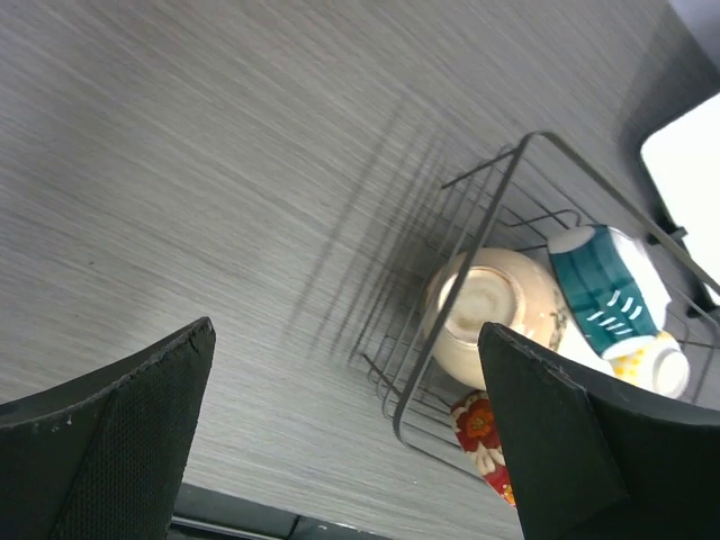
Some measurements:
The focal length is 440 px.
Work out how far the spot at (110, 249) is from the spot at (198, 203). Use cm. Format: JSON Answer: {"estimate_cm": 6.8}
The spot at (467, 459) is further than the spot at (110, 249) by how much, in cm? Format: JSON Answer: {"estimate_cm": 15.3}
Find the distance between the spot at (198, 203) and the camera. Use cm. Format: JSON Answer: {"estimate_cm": 32.8}
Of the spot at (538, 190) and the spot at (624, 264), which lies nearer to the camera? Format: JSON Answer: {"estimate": "spot at (624, 264)"}
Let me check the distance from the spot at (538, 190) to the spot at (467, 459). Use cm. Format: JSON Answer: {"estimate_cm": 29.5}
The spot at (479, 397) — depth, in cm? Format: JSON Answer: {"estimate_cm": 35.6}
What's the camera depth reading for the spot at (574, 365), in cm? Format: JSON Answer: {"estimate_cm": 10.3}
